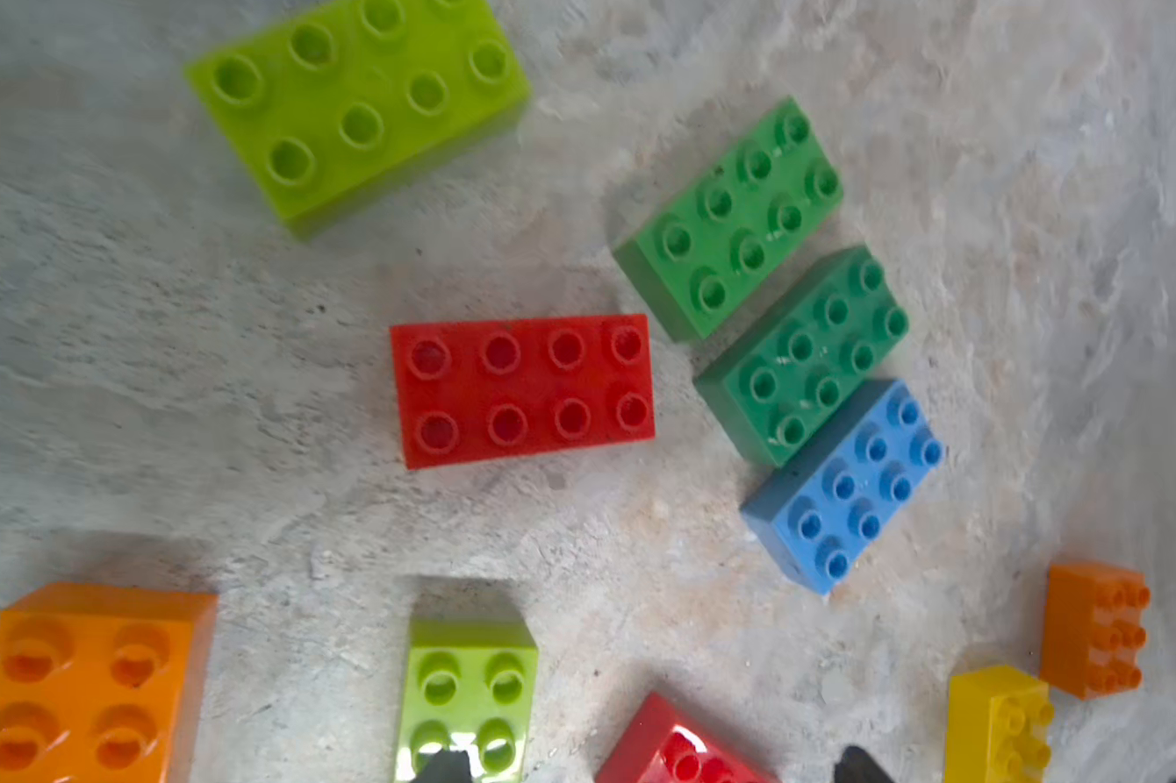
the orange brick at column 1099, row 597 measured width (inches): 1.6
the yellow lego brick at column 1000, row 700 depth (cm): 21.6
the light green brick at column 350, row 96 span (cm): 6.0
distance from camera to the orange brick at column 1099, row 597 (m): 0.230
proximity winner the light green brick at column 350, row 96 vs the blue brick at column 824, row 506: light green brick
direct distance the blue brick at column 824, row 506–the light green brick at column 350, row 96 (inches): 6.1
